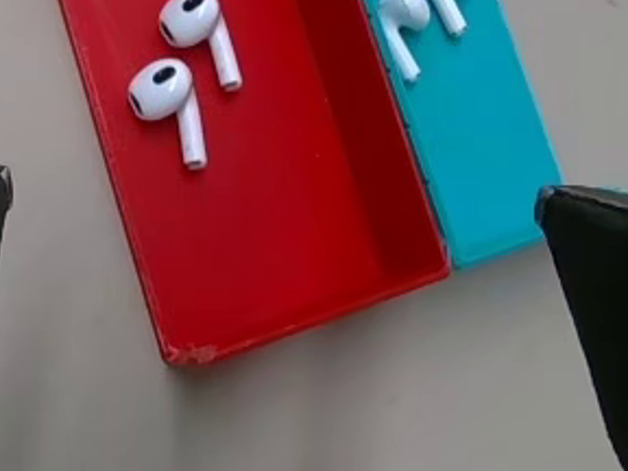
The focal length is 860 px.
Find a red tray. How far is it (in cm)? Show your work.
Position in the image: (304, 225)
Edges: (87, 92), (363, 10)
Size in the image = sqrt((363 - 87)^2 + (92 - 10)^2) = 288 px
Real size ≈ 7.8 cm
Distance = focal length * real size / size in the image = 860 * 7.8 / 288 = 23.3 cm
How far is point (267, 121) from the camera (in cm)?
24.7
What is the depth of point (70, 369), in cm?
21.3
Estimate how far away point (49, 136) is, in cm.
22.6
